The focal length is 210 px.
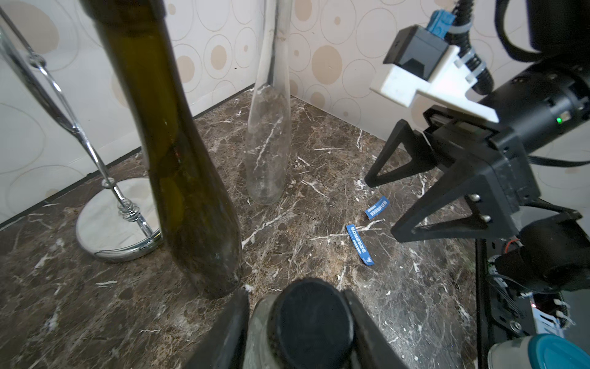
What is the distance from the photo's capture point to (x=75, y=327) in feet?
0.858

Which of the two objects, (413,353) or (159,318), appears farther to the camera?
(413,353)

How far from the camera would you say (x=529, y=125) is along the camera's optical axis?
152 mm

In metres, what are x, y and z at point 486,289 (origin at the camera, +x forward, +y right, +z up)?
(0.374, 0.351, -0.181)

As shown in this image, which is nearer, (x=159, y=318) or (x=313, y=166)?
(x=159, y=318)

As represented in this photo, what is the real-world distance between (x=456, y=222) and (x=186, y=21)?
592mm

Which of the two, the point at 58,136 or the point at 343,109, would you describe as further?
the point at 343,109

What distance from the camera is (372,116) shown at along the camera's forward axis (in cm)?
67.1

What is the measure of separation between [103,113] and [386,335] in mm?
622

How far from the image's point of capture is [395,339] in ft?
1.011

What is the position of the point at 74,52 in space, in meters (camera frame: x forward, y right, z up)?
(0.332, -0.352, 0.197)

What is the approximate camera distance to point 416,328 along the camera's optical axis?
0.322 meters

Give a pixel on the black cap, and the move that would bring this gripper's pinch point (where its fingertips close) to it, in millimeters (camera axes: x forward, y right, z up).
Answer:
(314, 322), offset (-31, 7, 10)

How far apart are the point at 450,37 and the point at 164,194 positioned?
0.236 meters

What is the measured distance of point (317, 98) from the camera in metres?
0.736

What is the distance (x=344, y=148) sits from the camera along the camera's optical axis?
56.6 centimetres

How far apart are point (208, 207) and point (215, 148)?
35.6 cm

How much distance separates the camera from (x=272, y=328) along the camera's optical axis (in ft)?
0.205
